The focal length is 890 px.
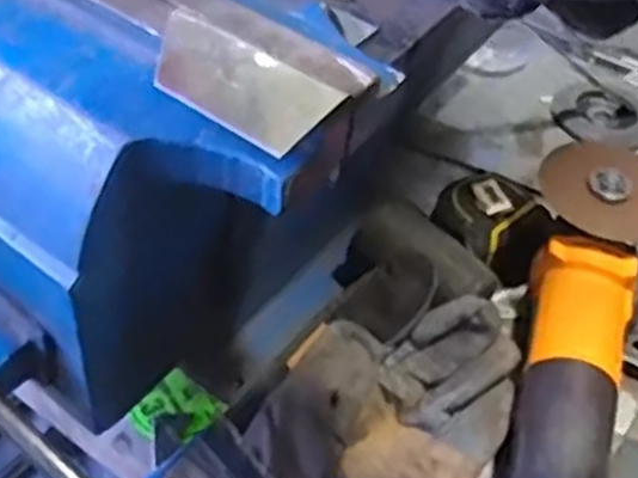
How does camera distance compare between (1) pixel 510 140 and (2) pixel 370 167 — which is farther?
(1) pixel 510 140

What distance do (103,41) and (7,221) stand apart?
103 millimetres

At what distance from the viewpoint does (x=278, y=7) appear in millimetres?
480

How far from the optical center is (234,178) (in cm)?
41.0

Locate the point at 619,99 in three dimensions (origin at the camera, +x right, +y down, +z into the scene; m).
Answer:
(0.280, -0.131, 0.851)

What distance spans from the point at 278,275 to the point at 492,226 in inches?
6.53

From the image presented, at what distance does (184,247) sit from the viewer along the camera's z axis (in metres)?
0.57

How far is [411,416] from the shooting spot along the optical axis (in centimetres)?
59.0

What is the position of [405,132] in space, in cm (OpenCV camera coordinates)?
(7.9, -9.9, 82.7)

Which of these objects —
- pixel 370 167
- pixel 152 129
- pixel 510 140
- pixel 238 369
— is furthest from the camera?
pixel 510 140

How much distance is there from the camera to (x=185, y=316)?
0.58 metres

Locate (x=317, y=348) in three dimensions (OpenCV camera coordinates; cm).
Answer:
(-0.1, 6.9, 57.0)

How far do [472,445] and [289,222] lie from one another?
20.8 centimetres

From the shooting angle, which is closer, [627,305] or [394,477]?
[394,477]

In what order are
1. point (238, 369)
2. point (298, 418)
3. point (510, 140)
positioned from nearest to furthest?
1. point (298, 418)
2. point (238, 369)
3. point (510, 140)

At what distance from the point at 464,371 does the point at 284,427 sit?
125mm

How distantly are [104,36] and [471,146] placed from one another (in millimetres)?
448

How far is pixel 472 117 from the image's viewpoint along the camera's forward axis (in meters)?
0.84

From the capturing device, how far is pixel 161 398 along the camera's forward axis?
23.26 inches

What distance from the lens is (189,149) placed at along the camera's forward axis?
15.94 inches

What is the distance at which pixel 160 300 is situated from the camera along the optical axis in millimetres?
568

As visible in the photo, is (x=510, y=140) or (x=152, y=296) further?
(x=510, y=140)

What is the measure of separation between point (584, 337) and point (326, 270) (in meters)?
0.18
